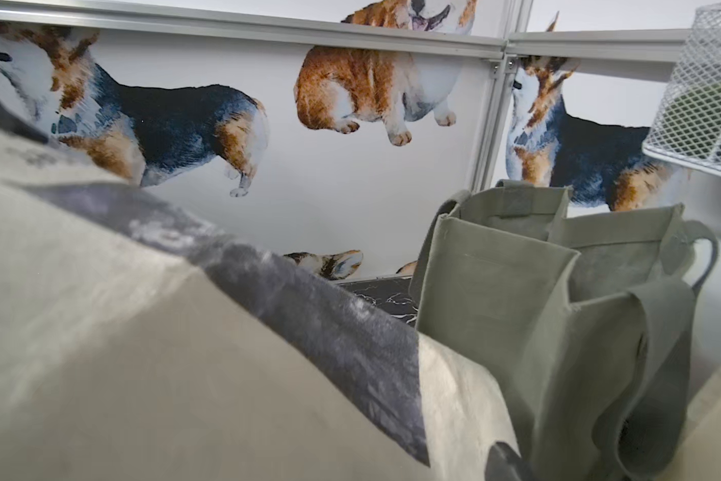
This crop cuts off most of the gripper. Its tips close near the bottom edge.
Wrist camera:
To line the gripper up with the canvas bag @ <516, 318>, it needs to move 4 inches right.
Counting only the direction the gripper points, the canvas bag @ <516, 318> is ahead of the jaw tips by 6 inches.
